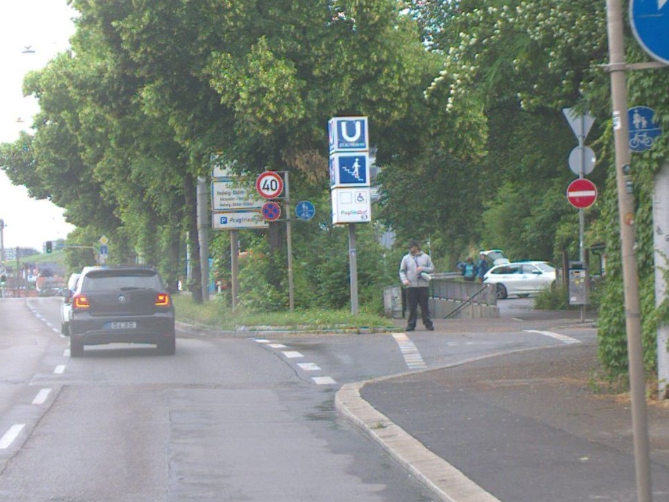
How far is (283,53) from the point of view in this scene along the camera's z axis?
173 feet

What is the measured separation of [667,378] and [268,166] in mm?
37903

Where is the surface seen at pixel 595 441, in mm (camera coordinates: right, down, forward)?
(2030, 1473, 18846)

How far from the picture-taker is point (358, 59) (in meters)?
53.1

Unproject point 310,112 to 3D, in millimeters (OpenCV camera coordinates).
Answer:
(-502, -2950, 51791)

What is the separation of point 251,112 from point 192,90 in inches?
57.8

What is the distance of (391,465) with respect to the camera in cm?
1865

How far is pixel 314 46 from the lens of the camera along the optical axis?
175ft

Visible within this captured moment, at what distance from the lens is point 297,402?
26.7m

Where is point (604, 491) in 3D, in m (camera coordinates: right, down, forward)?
(1.66, 1.47, 14.92)

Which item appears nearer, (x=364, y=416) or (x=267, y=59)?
(x=364, y=416)

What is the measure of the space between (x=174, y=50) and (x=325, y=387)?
2507 cm

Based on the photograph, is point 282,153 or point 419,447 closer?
point 419,447

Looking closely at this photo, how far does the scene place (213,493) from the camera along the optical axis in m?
16.7

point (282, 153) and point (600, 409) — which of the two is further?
point (282, 153)

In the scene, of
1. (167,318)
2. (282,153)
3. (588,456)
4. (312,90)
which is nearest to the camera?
(588,456)

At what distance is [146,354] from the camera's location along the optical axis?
120ft

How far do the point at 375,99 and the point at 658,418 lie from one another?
33049 millimetres

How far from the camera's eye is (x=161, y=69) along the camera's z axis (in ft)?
178

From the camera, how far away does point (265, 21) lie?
5333 centimetres

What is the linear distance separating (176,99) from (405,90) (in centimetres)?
1176

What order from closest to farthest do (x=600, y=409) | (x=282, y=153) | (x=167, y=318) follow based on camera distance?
(x=600, y=409) → (x=167, y=318) → (x=282, y=153)

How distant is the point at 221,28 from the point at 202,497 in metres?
37.8
